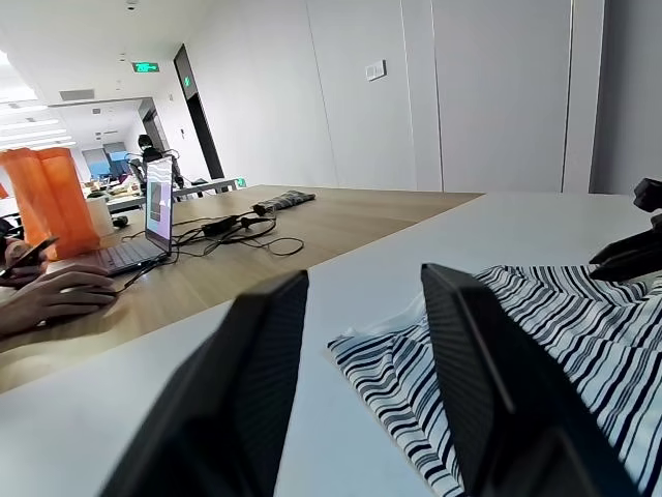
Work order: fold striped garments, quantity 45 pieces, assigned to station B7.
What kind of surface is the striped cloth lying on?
It is lying on a smooth white tabletop.
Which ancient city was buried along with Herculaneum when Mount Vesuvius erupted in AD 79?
Pompeii
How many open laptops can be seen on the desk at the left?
One laptop
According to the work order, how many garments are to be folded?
The work order calls for 45 pieces to be folded.
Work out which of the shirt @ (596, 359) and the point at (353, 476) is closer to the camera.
The point at (353, 476).
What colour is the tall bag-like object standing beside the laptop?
Orange
